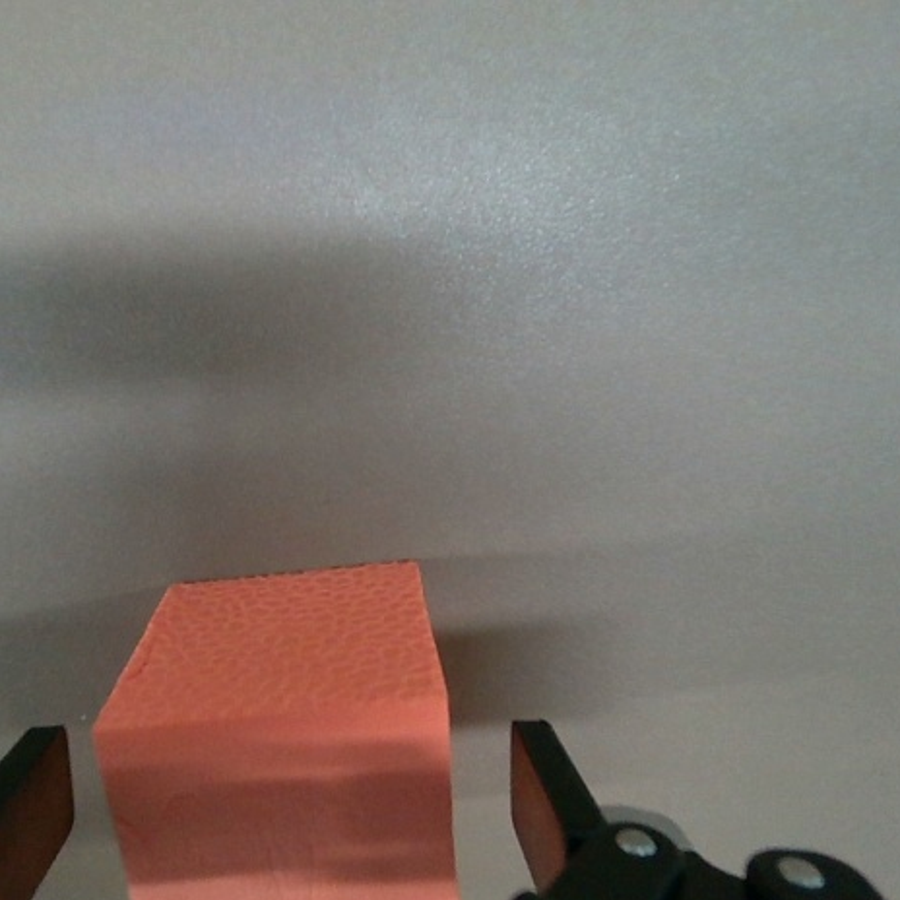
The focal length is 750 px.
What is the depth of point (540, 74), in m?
0.143
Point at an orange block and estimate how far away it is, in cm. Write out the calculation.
Location: (274, 718)
Edges: (102, 766), (448, 745)
Span in the image = sqrt((448 - 102)^2 + (766 - 745)^2) = 347 px
Actual span: about 5.6 cm
Depth = focal length * actual span / span in the image = 750 * 5.6 / 347 = 12.1 cm
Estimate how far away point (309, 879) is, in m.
0.124
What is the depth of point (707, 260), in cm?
15.1
